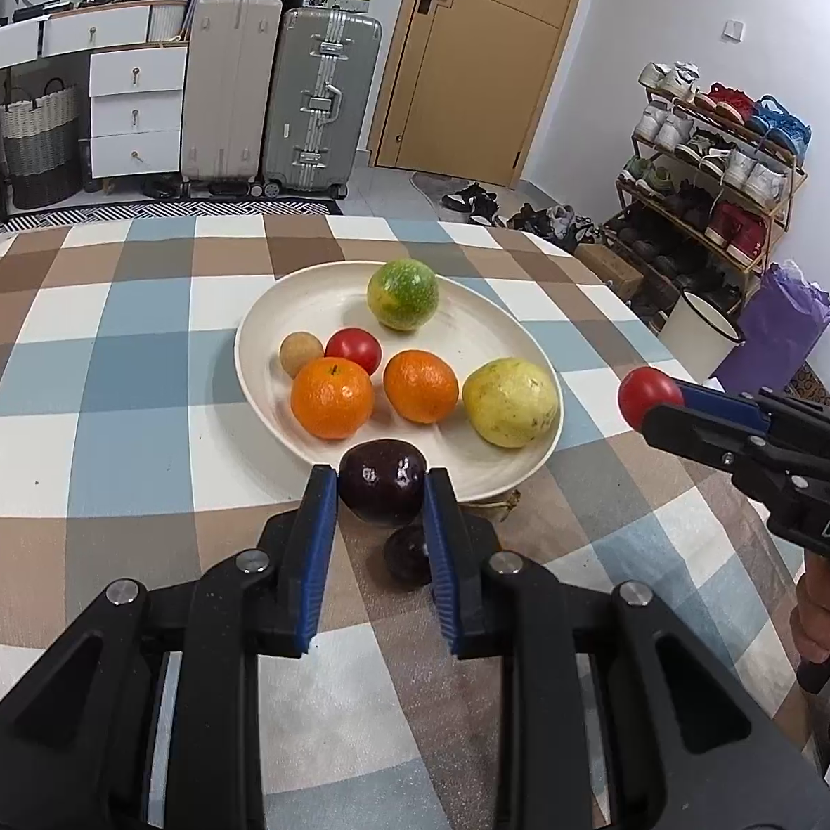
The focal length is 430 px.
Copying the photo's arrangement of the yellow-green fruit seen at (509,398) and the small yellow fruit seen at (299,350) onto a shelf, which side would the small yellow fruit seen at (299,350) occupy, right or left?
left
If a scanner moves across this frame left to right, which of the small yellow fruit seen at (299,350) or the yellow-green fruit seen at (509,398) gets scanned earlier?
the small yellow fruit
